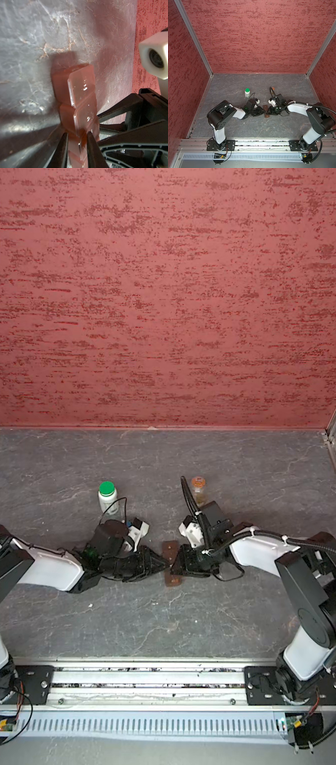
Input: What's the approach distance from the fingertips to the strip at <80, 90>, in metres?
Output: Roughly 0.012 m
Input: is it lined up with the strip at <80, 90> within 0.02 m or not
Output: No
